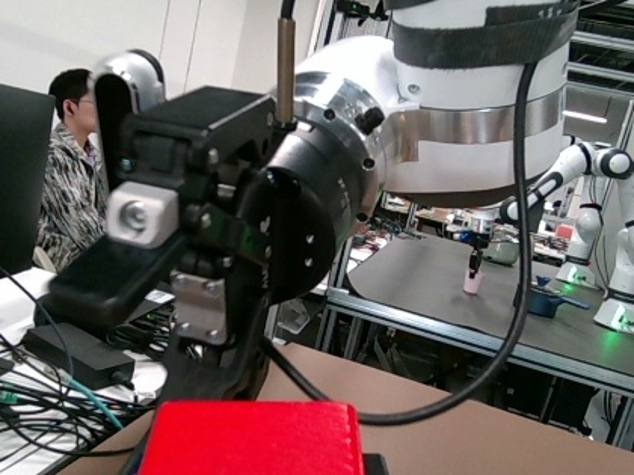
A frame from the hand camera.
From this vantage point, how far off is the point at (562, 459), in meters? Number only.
1.021
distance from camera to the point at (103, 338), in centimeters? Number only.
99.3
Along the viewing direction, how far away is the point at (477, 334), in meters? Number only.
1.770
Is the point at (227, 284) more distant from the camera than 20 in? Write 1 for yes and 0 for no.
0
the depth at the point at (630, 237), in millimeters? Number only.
2250
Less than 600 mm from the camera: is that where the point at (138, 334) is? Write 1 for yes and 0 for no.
0
